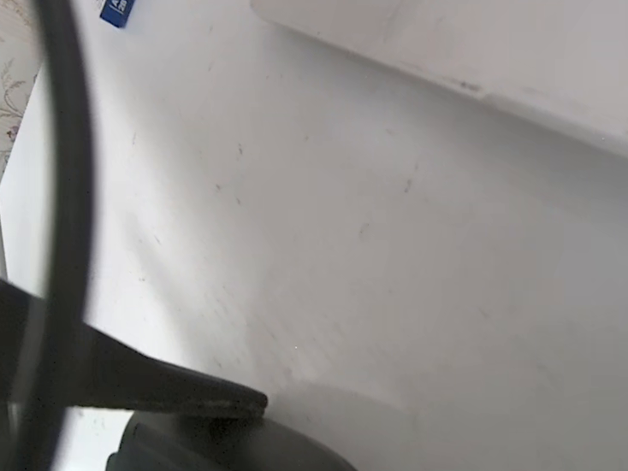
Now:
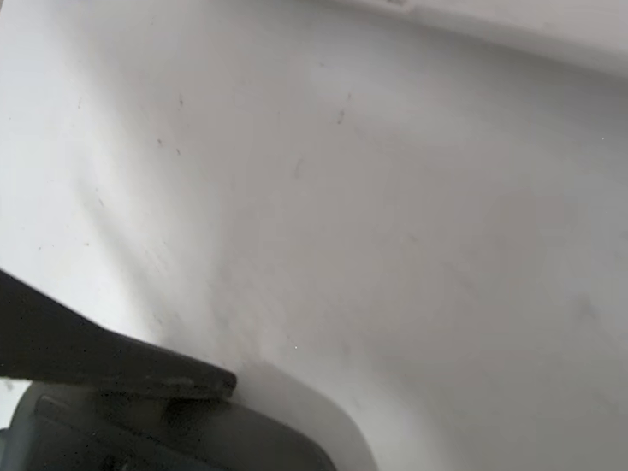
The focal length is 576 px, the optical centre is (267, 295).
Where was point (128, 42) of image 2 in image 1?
[185, 85]
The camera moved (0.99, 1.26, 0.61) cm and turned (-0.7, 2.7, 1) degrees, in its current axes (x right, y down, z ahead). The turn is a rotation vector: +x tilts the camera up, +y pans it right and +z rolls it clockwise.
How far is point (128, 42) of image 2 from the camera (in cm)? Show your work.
Same point in image 1: (185, 85)
Lens distortion: small, but non-square pixels can throw off triangulation
Estimated depth ~ 25.5 cm
